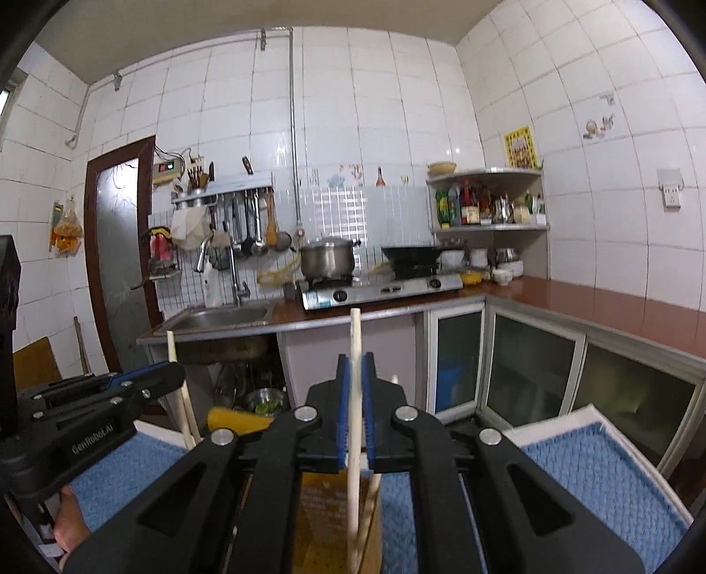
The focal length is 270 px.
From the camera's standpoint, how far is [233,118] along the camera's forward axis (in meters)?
1.29

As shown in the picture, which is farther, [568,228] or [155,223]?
[155,223]

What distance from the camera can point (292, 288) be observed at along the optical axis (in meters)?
1.42

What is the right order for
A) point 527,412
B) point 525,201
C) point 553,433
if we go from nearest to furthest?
1. point 553,433
2. point 527,412
3. point 525,201

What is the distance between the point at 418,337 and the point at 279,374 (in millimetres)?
820

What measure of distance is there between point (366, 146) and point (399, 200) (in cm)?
39.0

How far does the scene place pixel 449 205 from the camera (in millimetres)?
1544

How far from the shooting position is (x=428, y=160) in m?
1.60

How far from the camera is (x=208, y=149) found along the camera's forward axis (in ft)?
4.23

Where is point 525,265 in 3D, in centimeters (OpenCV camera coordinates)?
(108.4, -15.6, 146.3)

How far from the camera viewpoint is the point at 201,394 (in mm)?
1270

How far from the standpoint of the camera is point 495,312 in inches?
42.06

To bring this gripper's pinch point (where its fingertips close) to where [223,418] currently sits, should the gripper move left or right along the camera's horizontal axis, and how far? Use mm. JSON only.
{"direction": "left", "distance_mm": 96}

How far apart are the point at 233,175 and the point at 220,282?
61.6cm

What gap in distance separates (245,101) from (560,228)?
199.8cm

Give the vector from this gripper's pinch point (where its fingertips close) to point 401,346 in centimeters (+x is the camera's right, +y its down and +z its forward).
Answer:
(20.5, 20.6, 101.5)

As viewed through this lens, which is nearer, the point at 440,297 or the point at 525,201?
the point at 440,297

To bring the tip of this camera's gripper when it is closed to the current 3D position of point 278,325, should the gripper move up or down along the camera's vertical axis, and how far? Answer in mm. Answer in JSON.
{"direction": "down", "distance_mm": 89}

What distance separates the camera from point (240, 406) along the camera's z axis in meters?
1.24

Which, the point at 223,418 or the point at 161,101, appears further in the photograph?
the point at 161,101

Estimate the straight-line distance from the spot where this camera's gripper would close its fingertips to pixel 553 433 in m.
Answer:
0.35

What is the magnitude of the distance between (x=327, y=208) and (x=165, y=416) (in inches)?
71.43

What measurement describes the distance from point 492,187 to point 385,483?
5.739ft

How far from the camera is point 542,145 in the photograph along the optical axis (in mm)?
1130

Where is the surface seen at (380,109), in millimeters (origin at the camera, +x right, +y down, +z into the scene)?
(175, -1169, 1476)

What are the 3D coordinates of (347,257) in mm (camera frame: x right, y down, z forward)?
(-26, -144, 1177)

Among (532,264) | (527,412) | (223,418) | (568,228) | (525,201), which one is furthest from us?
(532,264)
